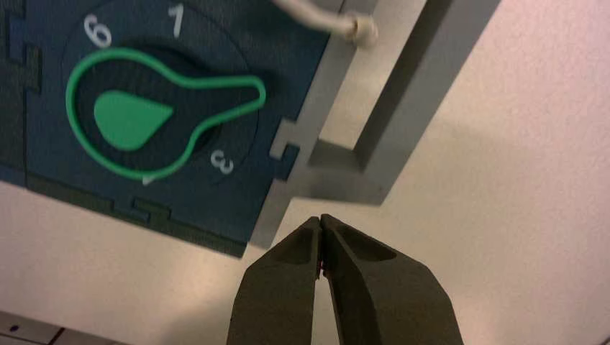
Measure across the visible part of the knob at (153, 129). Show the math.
True span ≈ 4.4 cm
Endpoints: (138, 179), (178, 53)
Span in pixels = √((178 − 138)² + (179 − 53)²) = 132 px
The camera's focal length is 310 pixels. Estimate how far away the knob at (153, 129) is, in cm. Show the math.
Distance from the camera = focal length × true span / span in pixels = 310 × 4.4 / 132 = 10.3 cm
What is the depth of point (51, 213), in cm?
24.3
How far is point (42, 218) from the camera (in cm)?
24.6
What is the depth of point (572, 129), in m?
0.201
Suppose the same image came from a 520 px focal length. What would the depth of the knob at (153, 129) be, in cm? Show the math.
Distance from the camera = focal length × true span / span in pixels = 520 × 4.4 / 132 = 17.3 cm
